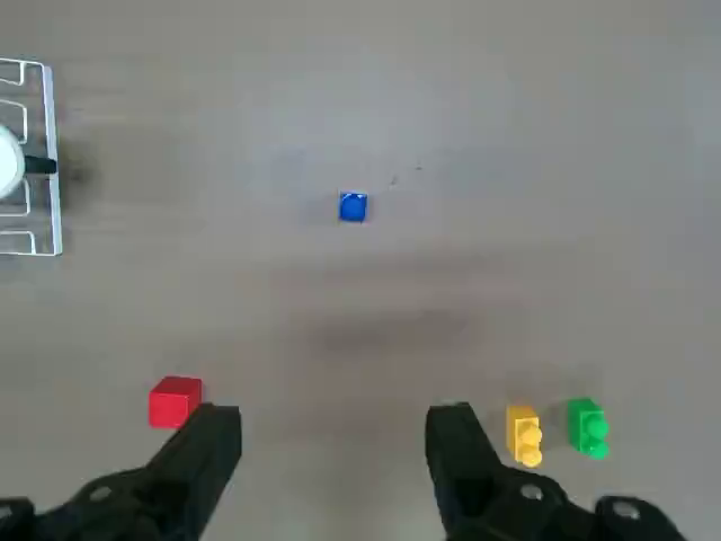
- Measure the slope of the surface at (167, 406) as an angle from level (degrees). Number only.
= 1
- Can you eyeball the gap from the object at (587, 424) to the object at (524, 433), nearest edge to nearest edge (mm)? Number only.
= 48
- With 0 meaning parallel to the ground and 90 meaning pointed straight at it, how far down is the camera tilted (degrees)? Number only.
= 80
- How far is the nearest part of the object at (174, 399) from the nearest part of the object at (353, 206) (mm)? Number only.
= 283
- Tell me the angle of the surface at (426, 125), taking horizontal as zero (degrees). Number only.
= 0
